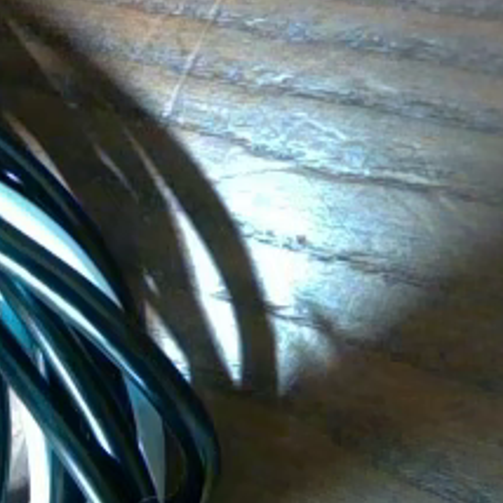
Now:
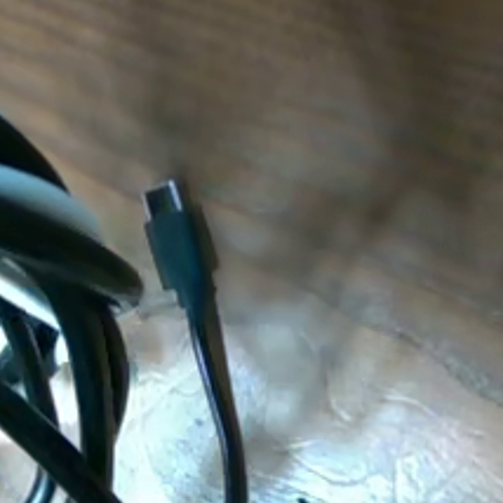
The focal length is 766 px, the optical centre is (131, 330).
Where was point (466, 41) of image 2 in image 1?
out of view
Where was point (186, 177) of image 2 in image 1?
out of view
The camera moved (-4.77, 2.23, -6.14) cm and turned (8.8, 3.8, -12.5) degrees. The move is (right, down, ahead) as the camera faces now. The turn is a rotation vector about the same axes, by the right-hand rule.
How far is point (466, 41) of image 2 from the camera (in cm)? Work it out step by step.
In image 1: out of view, so can't triangulate
Depth by eye ≈ 13.9 cm
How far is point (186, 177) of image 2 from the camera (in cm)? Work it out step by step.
In image 1: out of view, so can't triangulate
Depth by eye ≈ 16.7 cm
